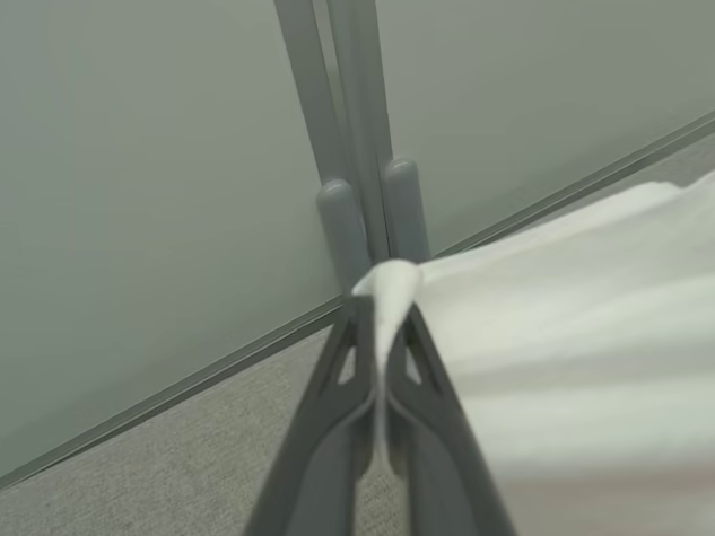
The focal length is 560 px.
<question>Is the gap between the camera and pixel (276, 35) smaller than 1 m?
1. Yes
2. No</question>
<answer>1</answer>
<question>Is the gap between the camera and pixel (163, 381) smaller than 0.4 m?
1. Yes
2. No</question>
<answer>2</answer>
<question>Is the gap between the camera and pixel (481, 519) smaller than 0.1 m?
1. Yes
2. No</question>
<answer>1</answer>
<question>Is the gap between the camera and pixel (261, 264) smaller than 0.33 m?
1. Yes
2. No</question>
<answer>2</answer>
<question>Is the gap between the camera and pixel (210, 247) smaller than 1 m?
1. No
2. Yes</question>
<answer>2</answer>
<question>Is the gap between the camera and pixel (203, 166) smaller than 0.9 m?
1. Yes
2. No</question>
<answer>1</answer>
